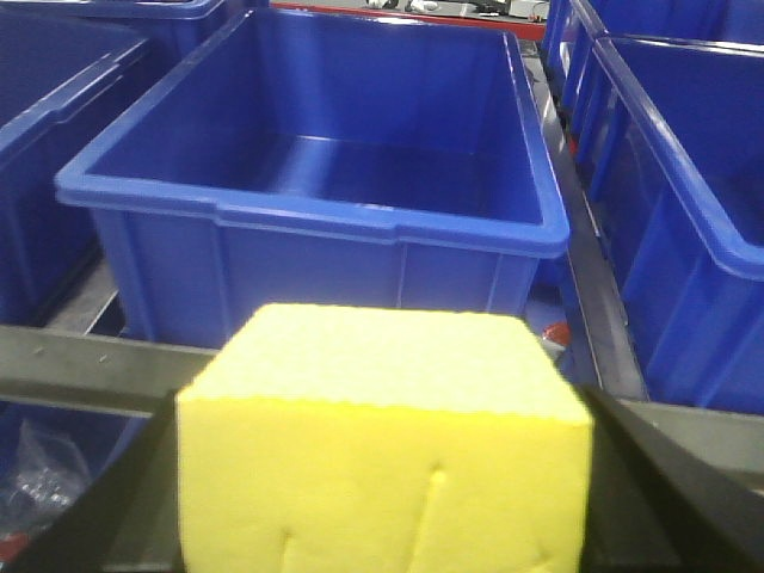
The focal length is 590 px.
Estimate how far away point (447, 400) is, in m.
0.08
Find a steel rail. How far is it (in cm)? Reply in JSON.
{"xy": [71, 358], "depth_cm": 50.6}
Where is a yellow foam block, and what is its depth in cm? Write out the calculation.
Pixel: (384, 419)
Opposite edges: (178, 438), (591, 438)
Apparent size = 591 - 178 = 413 px
Physical size: about 5.4 cm
Distance from the camera = focal length * physical size / apparent size = 590 * 5.4 / 413 = 7.7 cm
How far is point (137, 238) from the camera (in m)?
0.44
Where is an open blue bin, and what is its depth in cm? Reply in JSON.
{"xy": [314, 219], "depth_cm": 40.4}
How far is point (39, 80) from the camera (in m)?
0.71
